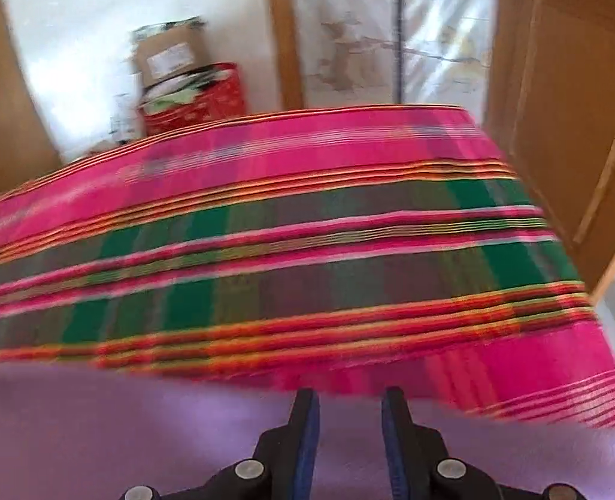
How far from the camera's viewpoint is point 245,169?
29.8cm

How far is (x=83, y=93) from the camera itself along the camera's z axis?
3.572ft

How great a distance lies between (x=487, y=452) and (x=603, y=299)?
1191 mm

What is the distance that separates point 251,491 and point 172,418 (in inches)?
3.16

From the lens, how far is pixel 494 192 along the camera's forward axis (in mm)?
237

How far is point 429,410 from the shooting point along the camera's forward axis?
119 millimetres

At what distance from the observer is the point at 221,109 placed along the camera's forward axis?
0.978 metres

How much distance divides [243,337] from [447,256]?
11.9 centimetres

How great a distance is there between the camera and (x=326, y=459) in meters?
0.112

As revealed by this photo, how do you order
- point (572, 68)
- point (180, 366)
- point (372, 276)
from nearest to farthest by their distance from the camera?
point (180, 366) < point (372, 276) < point (572, 68)

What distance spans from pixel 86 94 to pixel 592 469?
1.521m

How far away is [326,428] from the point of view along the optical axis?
0.394ft

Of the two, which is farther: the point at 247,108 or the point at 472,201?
the point at 247,108

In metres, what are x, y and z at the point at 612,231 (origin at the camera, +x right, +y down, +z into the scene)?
(0.680, -0.071, 0.625)

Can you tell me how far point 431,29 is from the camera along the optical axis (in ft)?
3.989

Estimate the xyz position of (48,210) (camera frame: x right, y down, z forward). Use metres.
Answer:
(-0.283, -0.054, 0.329)

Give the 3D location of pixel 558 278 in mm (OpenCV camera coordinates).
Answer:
(141, 12, 173)

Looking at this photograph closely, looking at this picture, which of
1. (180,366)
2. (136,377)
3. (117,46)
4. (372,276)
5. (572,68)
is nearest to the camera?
(136,377)

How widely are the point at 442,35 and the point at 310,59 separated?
53.0cm

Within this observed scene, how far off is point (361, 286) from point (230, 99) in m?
0.959

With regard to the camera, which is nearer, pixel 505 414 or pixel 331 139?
pixel 505 414

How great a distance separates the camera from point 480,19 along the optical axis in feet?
3.797

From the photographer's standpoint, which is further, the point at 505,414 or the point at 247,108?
the point at 247,108
